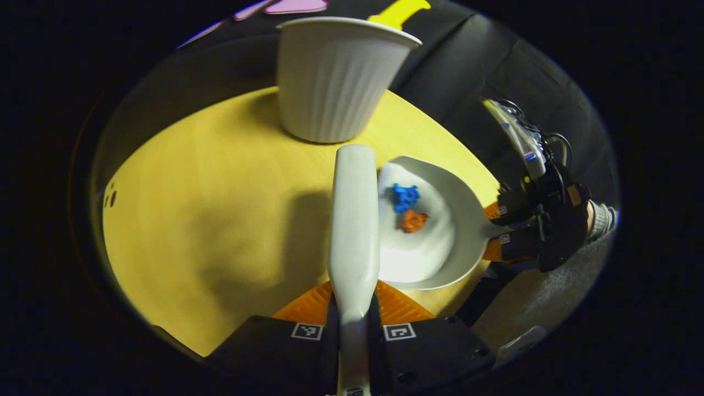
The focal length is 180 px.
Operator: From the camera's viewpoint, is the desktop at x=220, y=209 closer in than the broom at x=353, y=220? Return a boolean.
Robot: false
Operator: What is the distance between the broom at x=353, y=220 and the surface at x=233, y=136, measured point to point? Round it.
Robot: Approximately 30 cm.
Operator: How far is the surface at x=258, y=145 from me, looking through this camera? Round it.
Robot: 26 cm.
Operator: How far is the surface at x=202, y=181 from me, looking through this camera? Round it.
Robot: Close to 20 cm.
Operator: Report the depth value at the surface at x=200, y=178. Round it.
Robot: 20 cm.
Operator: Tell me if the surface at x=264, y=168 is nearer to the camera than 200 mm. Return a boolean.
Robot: false
